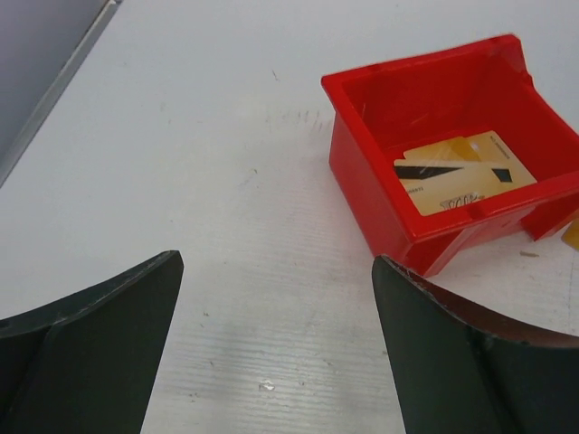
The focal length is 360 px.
**Question:** If you stretched a string from the surface at (199,80) straight to the surface at (118,382), how long would it be, in cm? Digits only.
**Answer:** 29.8

**Question:** Which is farther away in this picture, the surface at (118,382) or the surface at (267,275)?
**Answer:** surface at (267,275)

**Question:** From where this photo was taken, how far away is the surface at (164,391), in cm? Digits only.
**Answer:** 19.8

**Question:** Could you estimate how far the surface at (339,401) is from the camera, in cm? Digits only.
**Answer:** 19.5

**Question:** how far past the surface at (251,150) is the surface at (199,80), depth-wise
[cm] Digits only.
**Answer:** 4.6

**Question:** what is distance between the surface at (251,150) and the surface at (446,277)
[cm] Digits only.
**Answer:** 17.2

**Question:** How far is the surface at (446,277) from me, looking through this camera, in cm? Digits only.
**Answer:** 23.1

**Question:** Give the 3D distance separating the surface at (339,401) and the surface at (267,275). [cm] Digits only.
**Answer:** 8.6

